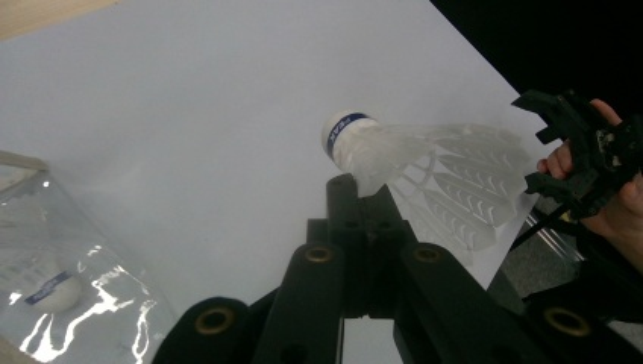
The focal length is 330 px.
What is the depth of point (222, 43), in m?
0.36
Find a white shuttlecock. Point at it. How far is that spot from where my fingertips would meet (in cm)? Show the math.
Where the fingertips would meet: pixel (350, 204), depth ≈ 11.4 cm
White shuttlecock: pixel (34, 276), depth ≈ 21.7 cm
Forward = object depth − fingertip depth = 21.7 − 11.4 = 10.3 cm
Right of the fingertips ≈ -20.1 cm
Down from the fingertips ≈ 5.5 cm
Total distance = √(forward² + right² + down²) = √(10.3² + (-20.1)² + 5.5²) = 23.2 cm
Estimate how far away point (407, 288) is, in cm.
6.8
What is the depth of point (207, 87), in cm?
34.0
